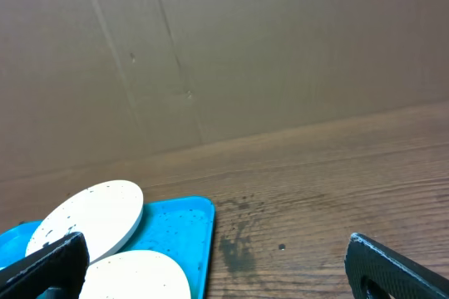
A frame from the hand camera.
The white plate at column 100, row 213 should sit in the middle of the final image. Adding canvas is not allowed, only trimming: which side, left or right?
=> Right.
Does the white plate at column 100, row 213 appear somewhere other than left of the photo's centre?
=> No.
